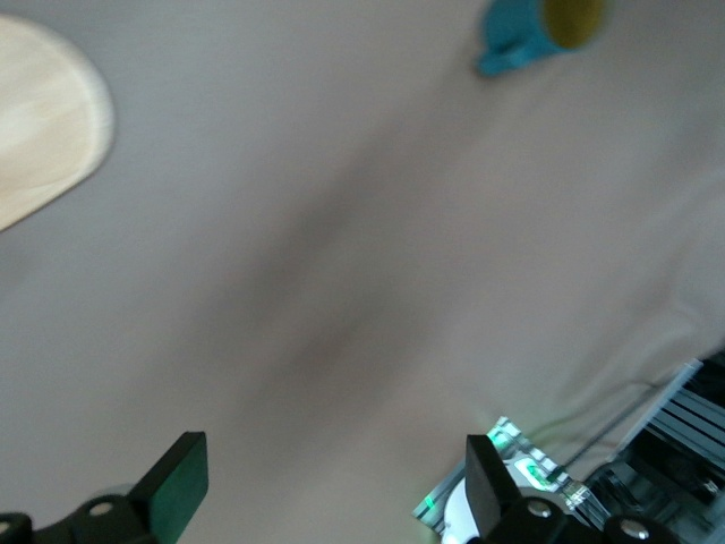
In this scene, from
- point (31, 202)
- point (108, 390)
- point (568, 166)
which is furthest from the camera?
point (568, 166)

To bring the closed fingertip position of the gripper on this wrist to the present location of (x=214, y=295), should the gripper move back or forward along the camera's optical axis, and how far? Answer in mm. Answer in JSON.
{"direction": "forward", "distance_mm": 291}

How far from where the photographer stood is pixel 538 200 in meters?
0.554

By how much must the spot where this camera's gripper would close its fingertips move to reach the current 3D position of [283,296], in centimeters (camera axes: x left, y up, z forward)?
(7.9, 4.1, 31.6)

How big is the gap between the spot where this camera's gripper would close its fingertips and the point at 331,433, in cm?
40.9

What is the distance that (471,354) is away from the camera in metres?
0.587

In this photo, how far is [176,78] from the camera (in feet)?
1.284

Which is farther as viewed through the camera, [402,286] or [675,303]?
[675,303]

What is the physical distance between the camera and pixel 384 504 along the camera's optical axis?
2.007 ft

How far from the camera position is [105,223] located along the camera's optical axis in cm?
40.5

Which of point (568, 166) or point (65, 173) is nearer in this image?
point (65, 173)

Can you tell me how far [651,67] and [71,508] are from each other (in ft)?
2.818

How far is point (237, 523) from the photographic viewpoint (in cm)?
54.1

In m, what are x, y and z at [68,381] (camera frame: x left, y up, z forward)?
(0.295, -0.104, 0.432)

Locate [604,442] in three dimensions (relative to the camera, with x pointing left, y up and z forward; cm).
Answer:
(-40.1, -27.9, 73.3)

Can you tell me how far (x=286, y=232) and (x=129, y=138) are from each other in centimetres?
16.6

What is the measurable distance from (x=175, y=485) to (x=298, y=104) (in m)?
0.382

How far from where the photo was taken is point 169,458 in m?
0.130

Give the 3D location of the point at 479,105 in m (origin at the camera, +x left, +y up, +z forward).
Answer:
(-0.128, 0.193, 0.493)

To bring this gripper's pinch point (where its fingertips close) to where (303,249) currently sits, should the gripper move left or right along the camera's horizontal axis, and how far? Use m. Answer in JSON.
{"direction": "left", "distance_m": 0.057}

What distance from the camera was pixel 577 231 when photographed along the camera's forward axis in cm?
58.9

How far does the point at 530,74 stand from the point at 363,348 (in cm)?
37.5

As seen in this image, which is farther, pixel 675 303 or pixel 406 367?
pixel 675 303

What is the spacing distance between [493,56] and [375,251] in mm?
238

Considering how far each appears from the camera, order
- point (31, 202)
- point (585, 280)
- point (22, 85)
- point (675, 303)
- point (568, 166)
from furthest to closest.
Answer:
point (675, 303)
point (585, 280)
point (568, 166)
point (31, 202)
point (22, 85)

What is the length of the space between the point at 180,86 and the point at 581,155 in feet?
1.549

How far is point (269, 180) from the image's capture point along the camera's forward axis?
1.449 ft
